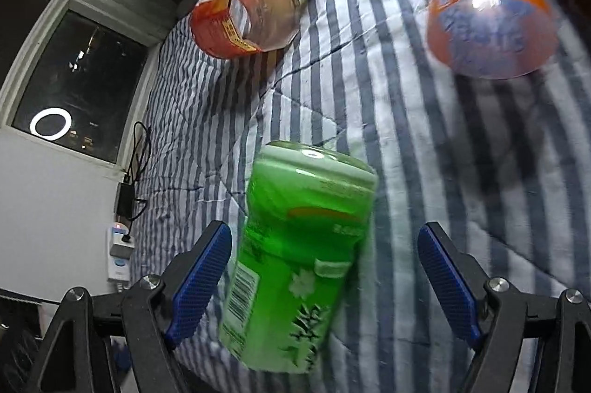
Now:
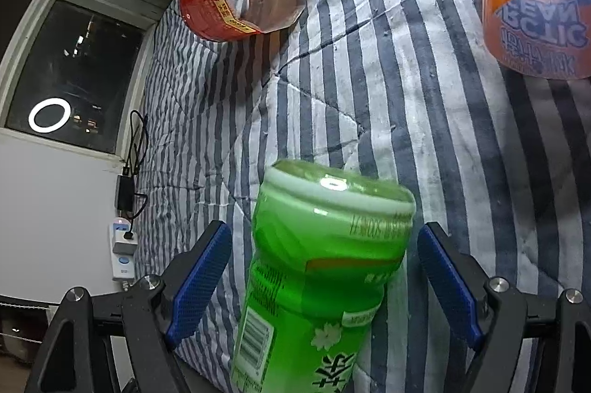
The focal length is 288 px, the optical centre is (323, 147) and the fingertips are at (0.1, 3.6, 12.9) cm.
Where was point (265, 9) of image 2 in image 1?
[264, 31]
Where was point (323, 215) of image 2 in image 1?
[302, 173]
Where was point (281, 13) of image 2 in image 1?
[278, 35]
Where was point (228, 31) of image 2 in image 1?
[233, 49]
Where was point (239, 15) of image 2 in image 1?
[242, 35]
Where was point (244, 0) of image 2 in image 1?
[246, 23]
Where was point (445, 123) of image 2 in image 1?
[405, 119]
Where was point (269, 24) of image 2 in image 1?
[268, 44]
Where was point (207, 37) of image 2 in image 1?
[214, 54]
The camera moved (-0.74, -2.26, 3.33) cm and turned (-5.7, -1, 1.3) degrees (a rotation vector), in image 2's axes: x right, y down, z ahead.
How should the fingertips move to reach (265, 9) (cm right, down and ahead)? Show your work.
In image 1: (264, 31)
Lens distortion: too large to triangulate
Depth by eye: about 19.8 cm
Right of the camera: about -4.4 cm
Down from the camera: about -10.6 cm
Offset = (right, down, depth) - fingertips = (-4.4, -10.6, 19.8) - (0.1, 3.6, 12.9) = (-4.5, -14.2, 6.9) cm
Is that point where the fingertips would close? no
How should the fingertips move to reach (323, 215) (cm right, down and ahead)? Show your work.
In image 1: (302, 173)
Lens distortion: small
With the camera's turn undone = (302, 173) rotated by (5.7, 1, -1.3) degrees = (307, 145)
Parallax in y = 145 - 215 = -70 px
Pixels from centre = 145 - 147 = -2 px
Depth = (focal length * move down - pixels from centre * move ahead) / parallax = (288 * (-2.26) - (-2) * 3.33) / (-70) = (-650.88 - (-6.66)) / (-70) = -644.22 / (-70) = 9.2 cm
Right of the camera = (x - centre x) * depth / focal length = (323 - 323) * 9.2 / 288 = 0.0 cm
Down from the camera = (y - centre y) * depth / focal length = (215 - 147) * 9.2 / 288 = 2.2 cm
Offset = (right, down, depth) - fingertips = (0.0, 2.2, 9.2) - (0.1, 3.6, 12.9) = (-0.1, -1.4, -3.7) cm
Is that point where the fingertips would close? no
